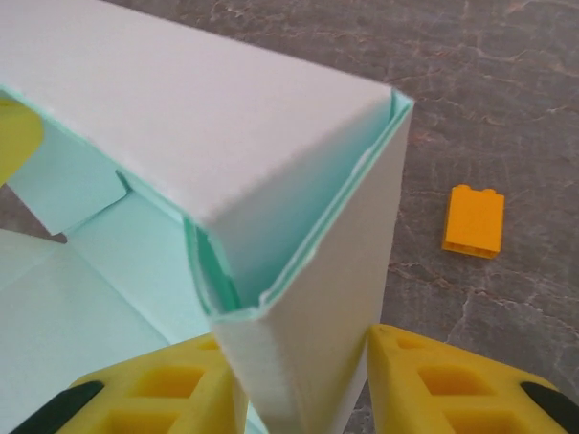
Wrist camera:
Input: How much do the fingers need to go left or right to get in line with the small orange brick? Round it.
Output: Right by 10 cm
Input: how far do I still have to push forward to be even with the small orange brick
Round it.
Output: About 13 cm
